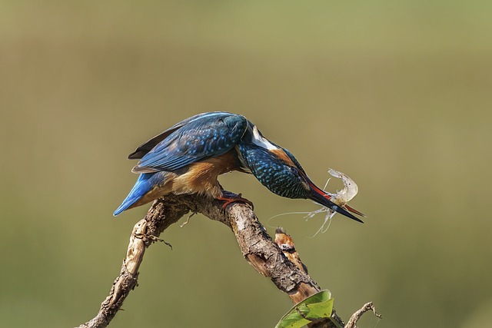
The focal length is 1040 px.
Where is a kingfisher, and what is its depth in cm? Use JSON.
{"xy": [217, 157], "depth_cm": 59.1}
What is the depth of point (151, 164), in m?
0.582
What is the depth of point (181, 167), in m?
0.587
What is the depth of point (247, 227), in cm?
53.8
